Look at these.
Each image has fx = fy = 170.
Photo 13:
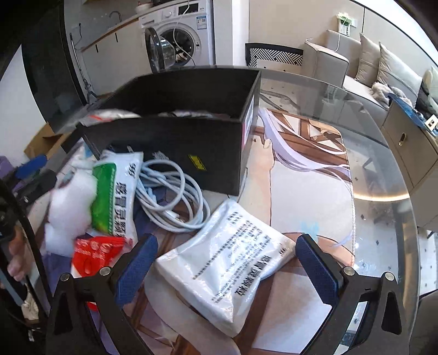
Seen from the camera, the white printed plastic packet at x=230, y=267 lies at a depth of 9.9 cm.
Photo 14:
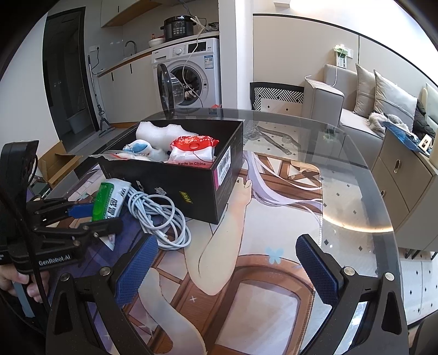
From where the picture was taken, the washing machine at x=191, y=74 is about 105.3 cm away.
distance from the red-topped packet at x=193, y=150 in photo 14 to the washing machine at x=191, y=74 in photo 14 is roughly 124.1 cm
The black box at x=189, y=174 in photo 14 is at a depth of 14.4 cm.
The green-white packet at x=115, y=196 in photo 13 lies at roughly 11.2 cm from the camera.
